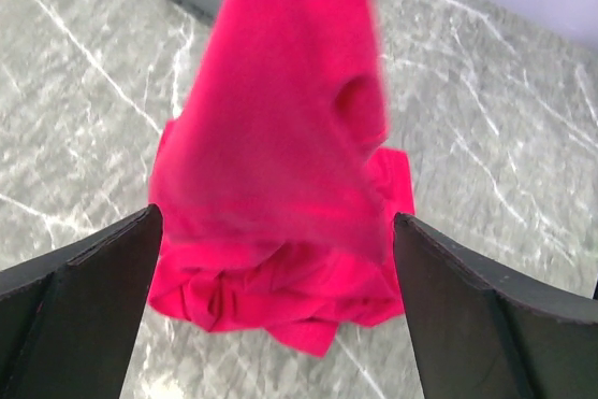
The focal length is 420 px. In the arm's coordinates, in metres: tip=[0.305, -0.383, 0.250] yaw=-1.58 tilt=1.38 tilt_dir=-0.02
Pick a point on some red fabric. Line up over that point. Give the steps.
Red fabric: pixel (271, 109)
Spot straight below the gripper: (263, 317)
Error right in the image ≈ -0.004 m
Error up in the image ≈ 0.016 m
Image right, in the arm's axes = (cos(yaw), sin(yaw)) = (cos(-1.58), sin(-1.58)) = (-0.009, -1.000)
Image up, in the arm's axes = (-sin(yaw), cos(yaw)) = (1.000, -0.009)
Move = error right × image right + error up × image up = -0.004 × (-0.009, -1.000) + 0.016 × (1.000, -0.009) = (0.016, 0.004) m
New position = tip + move = (0.305, -0.383) + (0.016, 0.004) = (0.321, -0.379) m
Distance to move = √(0.016² + 0.004²) = 0.016 m
Lined up before the move (within 0.02 m)? 0.016 < 0.02, so yes
